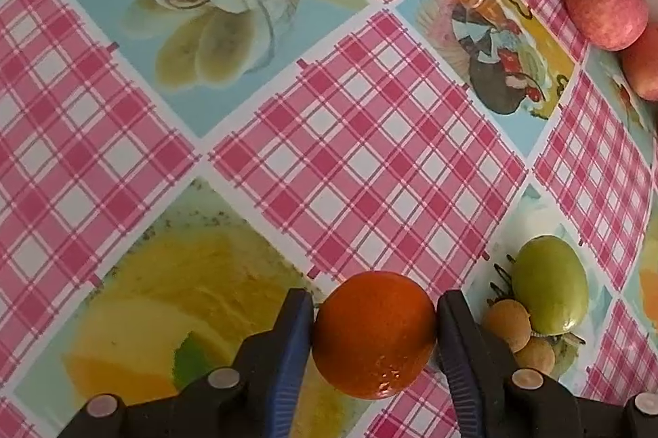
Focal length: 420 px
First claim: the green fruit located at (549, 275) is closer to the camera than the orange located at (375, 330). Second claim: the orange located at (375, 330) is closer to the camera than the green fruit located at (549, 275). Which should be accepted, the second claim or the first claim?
the second claim
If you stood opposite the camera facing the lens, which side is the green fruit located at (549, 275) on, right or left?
left
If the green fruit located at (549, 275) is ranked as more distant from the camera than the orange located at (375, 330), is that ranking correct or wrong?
correct
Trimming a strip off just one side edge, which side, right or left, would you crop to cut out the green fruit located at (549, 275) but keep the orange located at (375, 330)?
right
